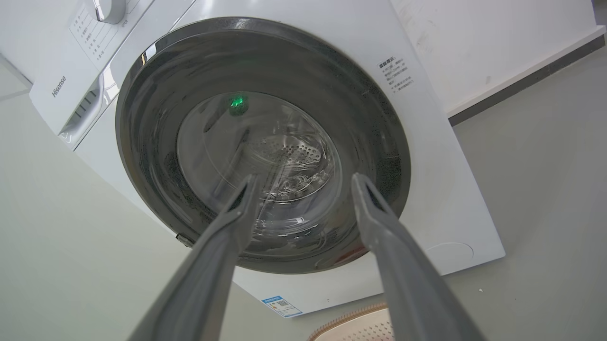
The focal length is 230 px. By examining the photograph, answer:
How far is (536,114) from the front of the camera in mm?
730

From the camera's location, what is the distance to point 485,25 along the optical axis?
761mm

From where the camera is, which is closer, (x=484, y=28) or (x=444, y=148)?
(x=444, y=148)

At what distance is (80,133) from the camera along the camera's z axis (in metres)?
0.450

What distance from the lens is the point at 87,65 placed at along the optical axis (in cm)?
38.9

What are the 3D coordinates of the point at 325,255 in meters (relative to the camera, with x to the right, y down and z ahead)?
(0.051, 0.184, 0.486)

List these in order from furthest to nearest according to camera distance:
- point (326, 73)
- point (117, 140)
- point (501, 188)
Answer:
1. point (501, 188)
2. point (117, 140)
3. point (326, 73)

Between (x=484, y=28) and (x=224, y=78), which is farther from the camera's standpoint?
(x=484, y=28)

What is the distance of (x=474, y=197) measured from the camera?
42.3 cm

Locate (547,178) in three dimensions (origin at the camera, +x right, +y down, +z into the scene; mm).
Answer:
(631, 30, 567)

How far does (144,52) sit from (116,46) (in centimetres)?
10.0

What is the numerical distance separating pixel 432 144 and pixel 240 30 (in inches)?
12.89

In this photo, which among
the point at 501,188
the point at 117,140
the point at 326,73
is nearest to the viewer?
the point at 326,73

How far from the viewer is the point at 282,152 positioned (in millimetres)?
464

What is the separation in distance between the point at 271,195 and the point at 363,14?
1.221 ft

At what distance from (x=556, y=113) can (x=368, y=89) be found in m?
0.810

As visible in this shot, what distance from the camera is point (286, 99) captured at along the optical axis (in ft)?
1.123

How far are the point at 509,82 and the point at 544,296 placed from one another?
0.778 metres

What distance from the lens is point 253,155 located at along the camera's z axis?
18.76 inches

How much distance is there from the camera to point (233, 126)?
437 millimetres

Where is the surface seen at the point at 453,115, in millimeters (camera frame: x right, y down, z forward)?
(617, -212, 932)

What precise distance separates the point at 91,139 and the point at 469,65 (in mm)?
1149

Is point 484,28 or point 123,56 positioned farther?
point 484,28
